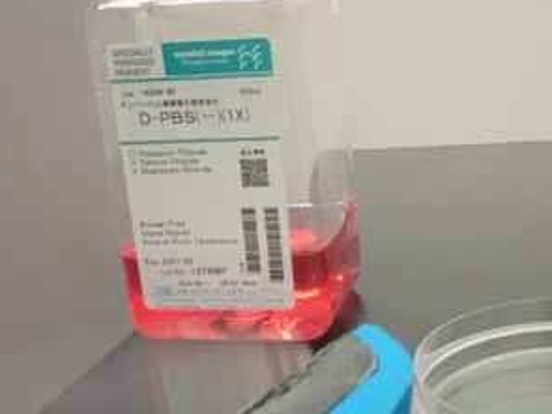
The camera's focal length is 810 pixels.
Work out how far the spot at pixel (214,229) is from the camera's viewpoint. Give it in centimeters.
28.6

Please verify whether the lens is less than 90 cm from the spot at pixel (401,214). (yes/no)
Yes

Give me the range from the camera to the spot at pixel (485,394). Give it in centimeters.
23.0

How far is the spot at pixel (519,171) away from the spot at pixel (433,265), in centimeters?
22.6

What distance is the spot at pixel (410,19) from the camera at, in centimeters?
122.6

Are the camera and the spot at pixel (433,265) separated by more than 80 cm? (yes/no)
No

